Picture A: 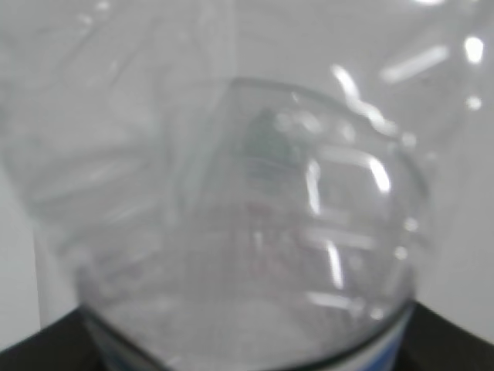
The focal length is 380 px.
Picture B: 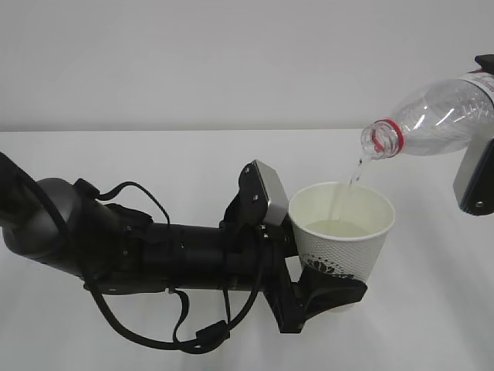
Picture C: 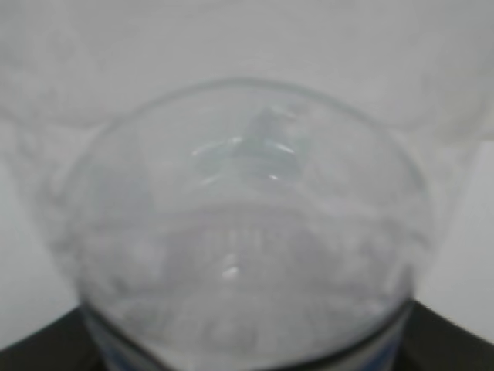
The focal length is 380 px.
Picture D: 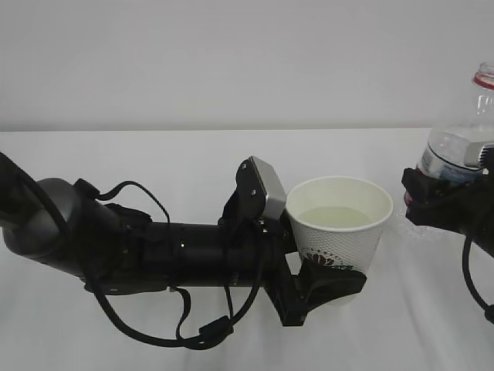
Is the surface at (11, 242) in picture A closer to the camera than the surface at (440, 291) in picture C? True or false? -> False.
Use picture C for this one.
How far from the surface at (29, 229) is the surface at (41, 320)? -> Approximately 9.5 cm.
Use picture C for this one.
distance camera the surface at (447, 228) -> Approximately 27.2 cm.
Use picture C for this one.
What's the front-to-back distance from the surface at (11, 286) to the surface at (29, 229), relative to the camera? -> Approximately 4.4 cm.
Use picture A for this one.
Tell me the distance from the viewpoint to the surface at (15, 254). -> Approximately 36.6 cm.
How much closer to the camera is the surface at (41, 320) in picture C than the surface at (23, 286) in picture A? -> 11.9 cm.
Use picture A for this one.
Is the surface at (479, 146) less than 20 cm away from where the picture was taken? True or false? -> False.
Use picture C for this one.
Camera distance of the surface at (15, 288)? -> Approximately 26.5 cm.
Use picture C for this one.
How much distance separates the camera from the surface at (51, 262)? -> Approximately 28.2 cm.
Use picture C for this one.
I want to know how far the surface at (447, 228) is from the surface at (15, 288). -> Approximately 30.6 cm.
